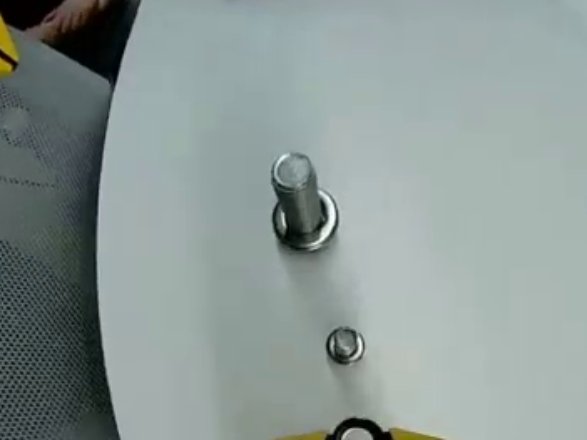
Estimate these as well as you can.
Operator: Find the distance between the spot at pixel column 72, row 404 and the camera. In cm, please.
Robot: 19.4 centimetres
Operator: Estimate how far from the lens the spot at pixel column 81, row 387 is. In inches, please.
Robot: 8.1 inches
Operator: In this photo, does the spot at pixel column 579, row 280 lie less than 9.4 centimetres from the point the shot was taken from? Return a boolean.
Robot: false
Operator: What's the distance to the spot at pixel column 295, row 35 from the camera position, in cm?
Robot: 28.9 centimetres
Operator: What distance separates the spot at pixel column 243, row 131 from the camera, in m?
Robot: 0.249 metres
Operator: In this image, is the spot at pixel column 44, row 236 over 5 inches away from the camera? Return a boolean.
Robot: true
